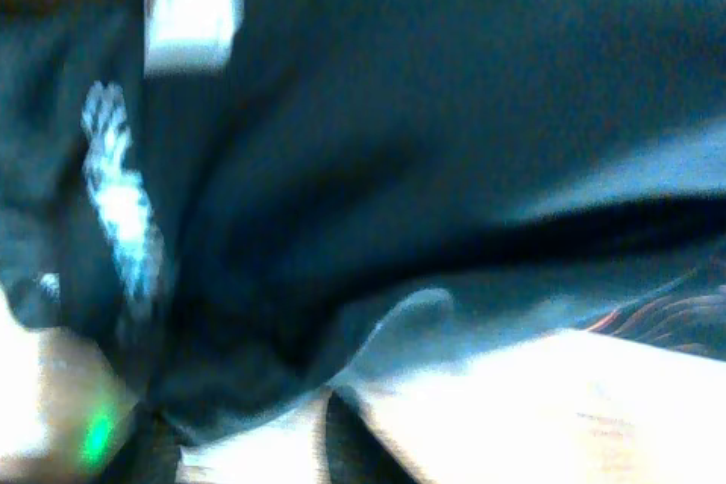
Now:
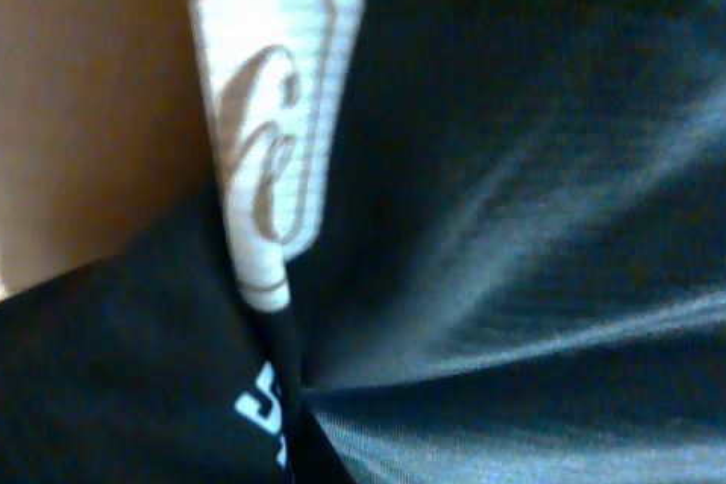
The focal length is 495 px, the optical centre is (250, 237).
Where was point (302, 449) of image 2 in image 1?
on the gripper
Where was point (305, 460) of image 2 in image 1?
on the gripper
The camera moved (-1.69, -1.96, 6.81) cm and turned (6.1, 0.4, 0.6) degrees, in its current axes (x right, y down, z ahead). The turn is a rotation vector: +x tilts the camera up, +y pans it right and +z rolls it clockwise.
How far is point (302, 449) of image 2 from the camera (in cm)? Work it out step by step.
In image 1: it moves with the camera, so can't triangulate
Estimated depth: about 7.0 cm
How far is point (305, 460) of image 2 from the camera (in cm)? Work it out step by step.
In image 1: it moves with the camera, so can't triangulate
Estimated depth: about 6.6 cm
